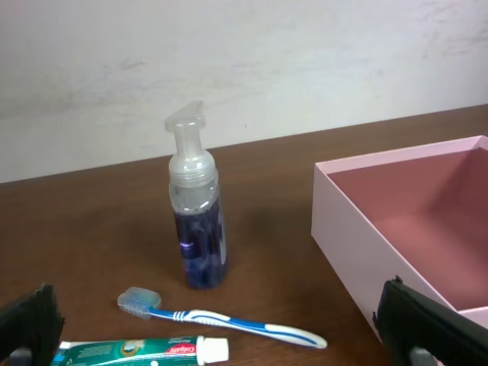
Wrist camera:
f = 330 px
How far forward along the tool axis does the blue-white toothbrush seen at (140, 301) sit relative to the gripper's fingertips? Use millimetres.
157 mm
What is the distance between the camera and the toothpaste tube seen at (194, 350)? Use millimetres.
251 mm
With respect to the gripper, is the toothpaste tube seen at (194, 350) located on the left or on the right?
Left
Relative to the gripper, how far over to the left or right is the blue-white toothbrush seen at (140, 301)? Use millimetres.
Left: 75 mm
In the wrist-mounted camera's picture, how far above or below the tool's aim does the toothpaste tube seen at (194, 350) appear? Use millimetres.
Down: 153 mm
Give the up/down error between the gripper's forward axis and the blue-white toothbrush seen at (140, 301), measured in the wrist camera view. Use millimetres.
Down: 163 mm
